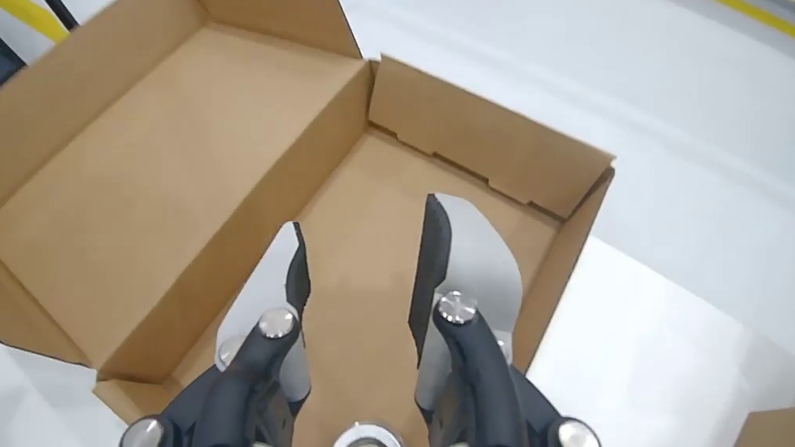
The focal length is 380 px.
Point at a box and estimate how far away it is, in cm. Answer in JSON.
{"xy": [96, 212], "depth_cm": 27.9}
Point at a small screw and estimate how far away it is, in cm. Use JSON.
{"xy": [142, 441], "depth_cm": 7.1}
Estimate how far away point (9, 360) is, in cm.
28.6
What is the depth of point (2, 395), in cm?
27.5
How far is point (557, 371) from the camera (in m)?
0.270
